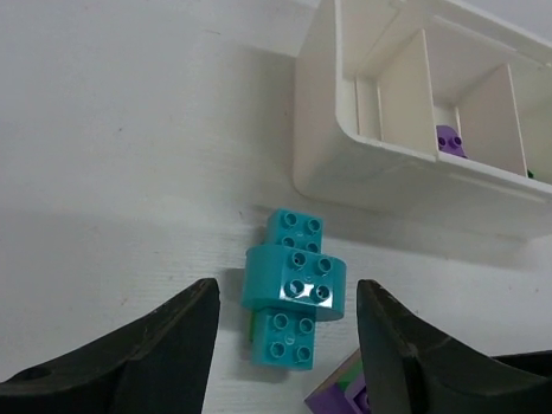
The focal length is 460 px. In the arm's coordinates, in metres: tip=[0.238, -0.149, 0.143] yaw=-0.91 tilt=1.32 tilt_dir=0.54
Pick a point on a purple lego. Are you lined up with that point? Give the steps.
Purple lego: at (449, 142)
Spot straight below the gripper: (201, 353)
Error right in the image ≈ 0.164 m
Error up in the image ≈ 0.160 m
Image right, in the arm's axes = (cos(yaw), sin(yaw)) = (cos(-0.91), sin(-0.91)) = (0.614, -0.790)
Image up, in the arm's axes = (-sin(yaw), cos(yaw)) = (0.790, 0.614)
Move = error right * image right + error up * image up = 0.164 * (0.614, -0.790) + 0.160 * (0.790, 0.614) = (0.227, -0.031) m
Target = tip + move = (0.238, -0.149) + (0.227, -0.031) = (0.465, -0.180) m
Length of the move = sqrt(0.227^2 + (-0.031)^2) = 0.229 m
Lined up (within 0.02 m)? 0.229 >= 0.02, so no
